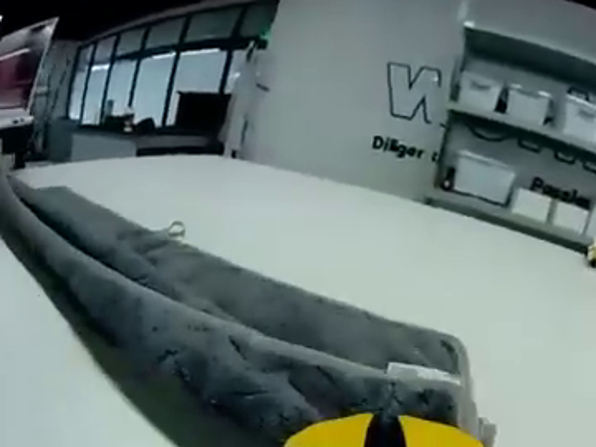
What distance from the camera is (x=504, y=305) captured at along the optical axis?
0.345 m

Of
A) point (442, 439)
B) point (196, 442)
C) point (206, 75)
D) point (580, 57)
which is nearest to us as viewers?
point (442, 439)

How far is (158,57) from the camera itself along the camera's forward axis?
178.14 inches

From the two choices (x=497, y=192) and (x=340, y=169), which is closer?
(x=497, y=192)

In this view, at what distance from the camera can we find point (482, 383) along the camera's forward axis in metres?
0.206

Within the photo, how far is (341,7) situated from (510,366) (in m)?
3.135

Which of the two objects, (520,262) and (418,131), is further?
(418,131)

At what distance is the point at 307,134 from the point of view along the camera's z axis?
295.9cm

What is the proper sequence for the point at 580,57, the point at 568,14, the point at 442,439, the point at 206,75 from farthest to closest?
the point at 206,75
the point at 568,14
the point at 580,57
the point at 442,439

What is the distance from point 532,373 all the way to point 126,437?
0.945 feet

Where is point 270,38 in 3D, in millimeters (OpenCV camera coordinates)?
(-327, -1674, 2883)

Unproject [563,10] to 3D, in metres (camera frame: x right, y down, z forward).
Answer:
(1.945, -1.816, 1.803)

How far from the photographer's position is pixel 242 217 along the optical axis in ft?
1.758

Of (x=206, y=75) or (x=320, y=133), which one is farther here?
(x=206, y=75)

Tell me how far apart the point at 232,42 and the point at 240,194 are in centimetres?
392.0

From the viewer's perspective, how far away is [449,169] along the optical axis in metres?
2.219

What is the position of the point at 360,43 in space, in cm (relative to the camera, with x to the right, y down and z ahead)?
(44.3, -151.9, 263.7)

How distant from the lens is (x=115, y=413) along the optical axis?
0.146m

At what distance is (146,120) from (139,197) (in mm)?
2637

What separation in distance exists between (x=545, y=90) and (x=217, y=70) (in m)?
3.584

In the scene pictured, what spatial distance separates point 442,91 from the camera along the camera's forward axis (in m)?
2.412

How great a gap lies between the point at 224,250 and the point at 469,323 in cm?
27.4

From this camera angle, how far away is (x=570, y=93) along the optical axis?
6.289 feet
